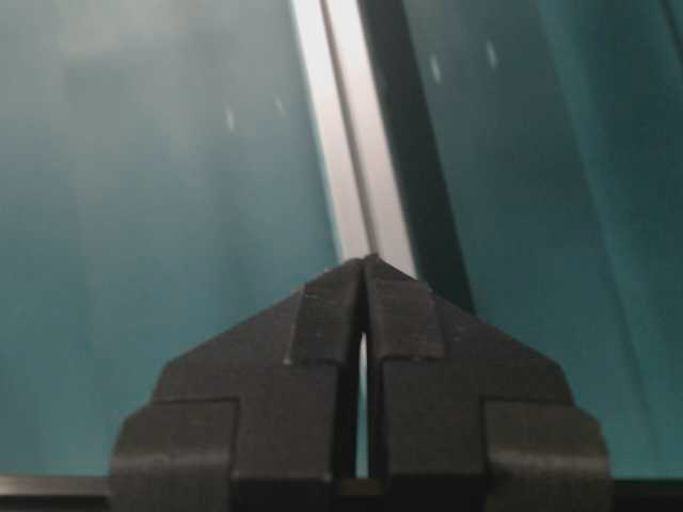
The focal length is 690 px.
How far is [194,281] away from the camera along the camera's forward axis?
14.25 inches

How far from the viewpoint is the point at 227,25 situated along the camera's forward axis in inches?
15.01

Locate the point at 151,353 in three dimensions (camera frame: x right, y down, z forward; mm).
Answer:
(-96, 45, 357)

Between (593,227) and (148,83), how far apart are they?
24.7cm

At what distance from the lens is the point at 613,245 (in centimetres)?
33.1

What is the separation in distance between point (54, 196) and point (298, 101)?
0.461 feet

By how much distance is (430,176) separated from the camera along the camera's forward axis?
0.350m

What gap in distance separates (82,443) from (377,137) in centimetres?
21.2

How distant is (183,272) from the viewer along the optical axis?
363mm

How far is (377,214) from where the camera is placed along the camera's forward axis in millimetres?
334

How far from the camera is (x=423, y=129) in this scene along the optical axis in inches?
13.94

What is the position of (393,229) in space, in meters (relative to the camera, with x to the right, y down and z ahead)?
(0.027, -0.017, 0.334)

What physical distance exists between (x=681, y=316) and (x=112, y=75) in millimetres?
320

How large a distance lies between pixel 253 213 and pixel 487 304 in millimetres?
128

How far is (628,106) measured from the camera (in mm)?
338

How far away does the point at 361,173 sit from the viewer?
0.337m

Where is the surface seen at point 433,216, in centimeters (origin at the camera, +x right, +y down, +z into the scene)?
(4.8, -2.5, 34.7)

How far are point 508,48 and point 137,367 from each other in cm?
25.1
